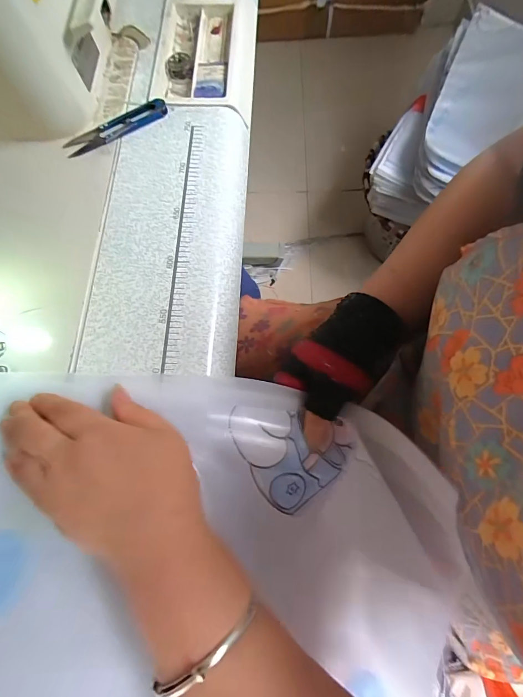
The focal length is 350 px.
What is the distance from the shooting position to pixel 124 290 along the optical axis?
291 millimetres

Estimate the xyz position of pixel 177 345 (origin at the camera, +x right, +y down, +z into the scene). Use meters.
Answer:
(-0.067, -0.002, 0.275)

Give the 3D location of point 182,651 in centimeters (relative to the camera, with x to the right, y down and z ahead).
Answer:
(-3.8, 14.7, 16.8)

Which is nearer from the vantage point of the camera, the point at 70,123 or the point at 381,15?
the point at 70,123

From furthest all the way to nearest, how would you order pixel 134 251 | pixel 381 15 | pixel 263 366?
pixel 381 15
pixel 263 366
pixel 134 251

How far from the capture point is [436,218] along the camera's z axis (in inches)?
12.50

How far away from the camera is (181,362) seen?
27.1cm

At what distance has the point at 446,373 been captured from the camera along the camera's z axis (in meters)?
0.225

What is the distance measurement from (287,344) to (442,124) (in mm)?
620

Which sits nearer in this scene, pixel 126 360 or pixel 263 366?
pixel 126 360

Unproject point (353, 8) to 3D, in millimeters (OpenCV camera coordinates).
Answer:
(356, -1320, 1344)

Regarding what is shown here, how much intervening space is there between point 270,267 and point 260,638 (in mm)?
1020

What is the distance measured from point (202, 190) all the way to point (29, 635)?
35.0cm

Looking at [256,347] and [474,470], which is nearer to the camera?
[474,470]

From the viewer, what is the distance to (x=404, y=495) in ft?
0.864

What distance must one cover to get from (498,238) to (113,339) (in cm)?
27.4

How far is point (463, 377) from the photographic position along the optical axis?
0.682ft

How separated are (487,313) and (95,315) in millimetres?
281

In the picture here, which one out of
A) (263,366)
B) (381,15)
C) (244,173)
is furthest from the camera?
(381,15)

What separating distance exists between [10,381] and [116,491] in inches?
5.61

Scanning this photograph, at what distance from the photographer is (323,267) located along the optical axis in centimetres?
112.1

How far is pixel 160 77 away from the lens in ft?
1.209

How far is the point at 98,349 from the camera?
0.906ft
